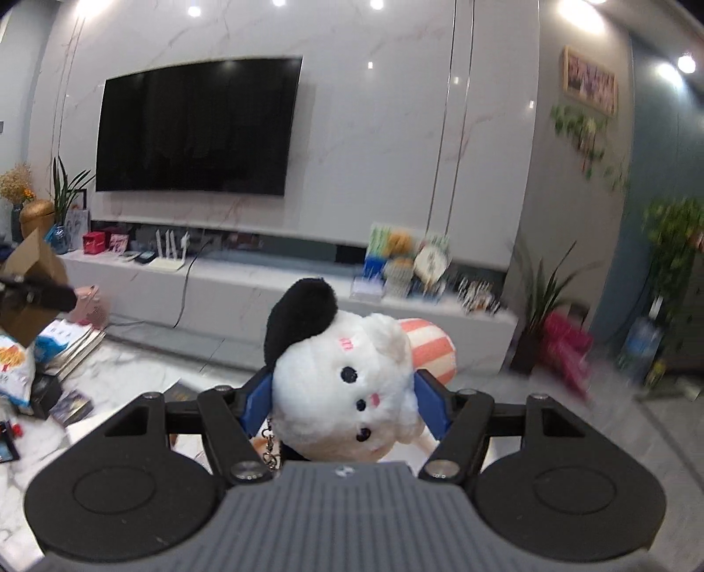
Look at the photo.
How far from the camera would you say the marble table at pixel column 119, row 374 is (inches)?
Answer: 23.2 in
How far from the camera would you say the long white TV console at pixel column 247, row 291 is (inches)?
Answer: 57.5 in
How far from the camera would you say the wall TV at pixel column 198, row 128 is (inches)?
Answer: 52.4 in
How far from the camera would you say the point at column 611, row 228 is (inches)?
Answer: 57.9 in
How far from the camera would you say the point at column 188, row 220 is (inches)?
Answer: 63.5 in
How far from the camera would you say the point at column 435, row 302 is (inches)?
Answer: 60.3 in
